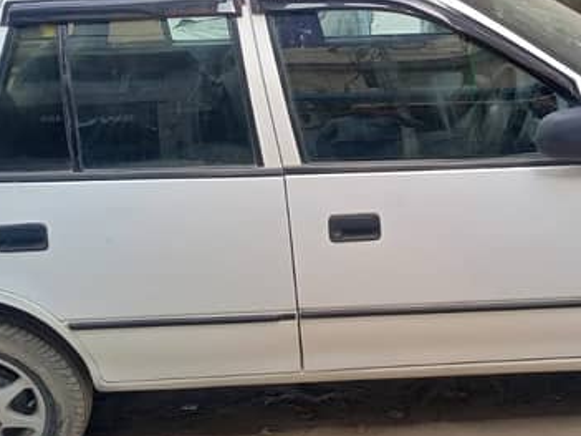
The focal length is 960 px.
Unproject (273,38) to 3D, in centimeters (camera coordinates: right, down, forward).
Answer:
(-5, -57, 306)

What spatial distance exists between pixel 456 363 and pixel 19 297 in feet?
4.67

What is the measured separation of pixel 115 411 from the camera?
12.8ft

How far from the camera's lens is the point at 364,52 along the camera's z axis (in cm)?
310

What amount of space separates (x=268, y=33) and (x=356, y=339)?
1.02m

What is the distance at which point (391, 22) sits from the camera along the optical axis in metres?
3.05

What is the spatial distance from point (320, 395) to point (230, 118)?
4.26ft

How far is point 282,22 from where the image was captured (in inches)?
120

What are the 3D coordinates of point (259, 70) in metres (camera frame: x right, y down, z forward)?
(-0.10, -0.47, 3.04)

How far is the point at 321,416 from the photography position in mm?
3680

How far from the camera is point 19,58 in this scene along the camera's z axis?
314 cm

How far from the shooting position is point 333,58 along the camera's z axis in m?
3.07

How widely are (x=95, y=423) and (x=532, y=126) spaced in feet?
6.62

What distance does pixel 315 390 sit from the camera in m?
3.88

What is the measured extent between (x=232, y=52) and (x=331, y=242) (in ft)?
2.24

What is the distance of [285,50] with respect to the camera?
3053mm

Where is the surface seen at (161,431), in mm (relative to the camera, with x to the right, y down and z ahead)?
(-473, 786, 3719)

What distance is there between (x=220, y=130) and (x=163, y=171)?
0.22 meters
